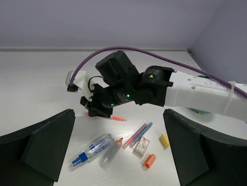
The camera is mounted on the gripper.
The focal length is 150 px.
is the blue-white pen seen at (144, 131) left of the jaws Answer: No
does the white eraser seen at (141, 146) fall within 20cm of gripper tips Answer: No
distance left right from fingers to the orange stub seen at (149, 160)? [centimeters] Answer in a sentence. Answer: The left-right offset of the orange stub seen at (149, 160) with respect to the end effector is 7.9cm to the right.
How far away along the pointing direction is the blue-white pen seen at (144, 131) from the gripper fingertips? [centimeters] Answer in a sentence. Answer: The approach-axis offset between the TCP and the blue-white pen seen at (144, 131) is 14.3cm.
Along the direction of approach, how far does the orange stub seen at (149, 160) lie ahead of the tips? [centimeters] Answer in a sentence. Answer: The forward offset of the orange stub seen at (149, 160) from the gripper's fingertips along the gripper's pointing direction is 4.8cm.
